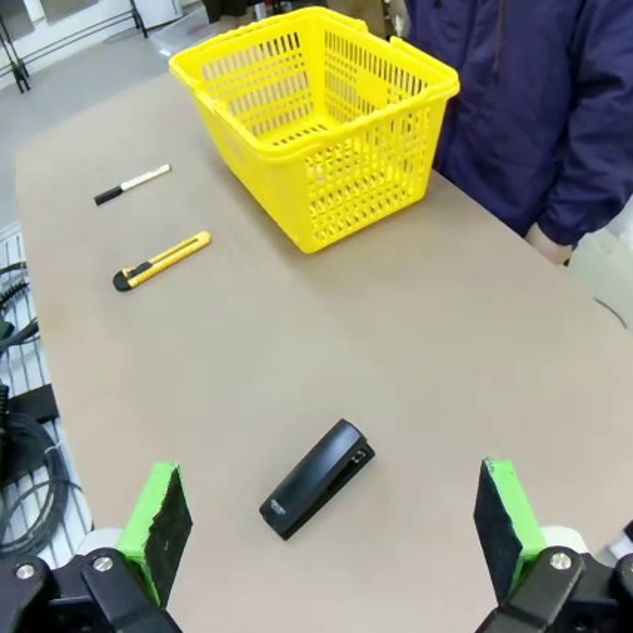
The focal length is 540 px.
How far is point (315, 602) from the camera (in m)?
0.416
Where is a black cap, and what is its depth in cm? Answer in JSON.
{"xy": [108, 196], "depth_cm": 81.4}
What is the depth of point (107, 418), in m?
0.559
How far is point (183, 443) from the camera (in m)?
0.530
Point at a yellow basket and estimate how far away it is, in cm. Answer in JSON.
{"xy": [317, 116], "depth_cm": 85.7}
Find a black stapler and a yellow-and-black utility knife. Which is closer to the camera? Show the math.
Black stapler: at (317, 476), depth ≈ 44.6 cm
Yellow-and-black utility knife: at (163, 258), depth ≈ 69.3 cm
Depths: 44.6 < 69.3
Closer to the camera: black stapler
